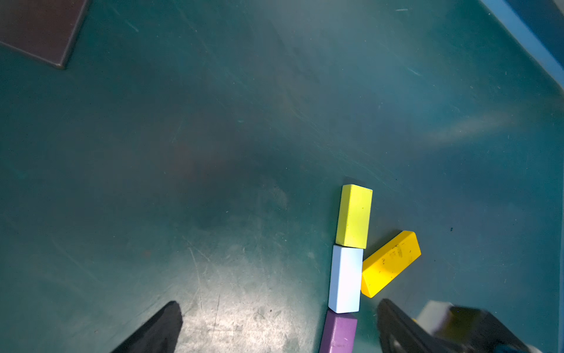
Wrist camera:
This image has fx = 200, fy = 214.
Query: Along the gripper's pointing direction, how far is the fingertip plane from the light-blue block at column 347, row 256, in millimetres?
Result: about 84 mm
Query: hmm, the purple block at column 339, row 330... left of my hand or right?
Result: right
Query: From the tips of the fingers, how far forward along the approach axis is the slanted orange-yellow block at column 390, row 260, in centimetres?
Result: about 10.2 cm
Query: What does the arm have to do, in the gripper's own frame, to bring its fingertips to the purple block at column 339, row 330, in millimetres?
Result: right: 59 mm; down: 113 mm; forward: 50 mm
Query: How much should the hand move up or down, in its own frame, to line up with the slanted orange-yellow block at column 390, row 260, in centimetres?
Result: down: 8.1 cm
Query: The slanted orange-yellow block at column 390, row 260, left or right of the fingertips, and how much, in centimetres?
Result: right: 12.6 cm
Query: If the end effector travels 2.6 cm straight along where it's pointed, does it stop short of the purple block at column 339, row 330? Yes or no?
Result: yes
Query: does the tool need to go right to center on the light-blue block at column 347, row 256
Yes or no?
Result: yes
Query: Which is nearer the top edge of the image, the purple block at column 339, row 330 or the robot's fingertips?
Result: the robot's fingertips
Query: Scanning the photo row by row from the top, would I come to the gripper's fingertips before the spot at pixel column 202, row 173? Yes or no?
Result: no
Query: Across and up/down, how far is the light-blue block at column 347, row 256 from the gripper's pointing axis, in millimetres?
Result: right: 68 mm; down: 58 mm
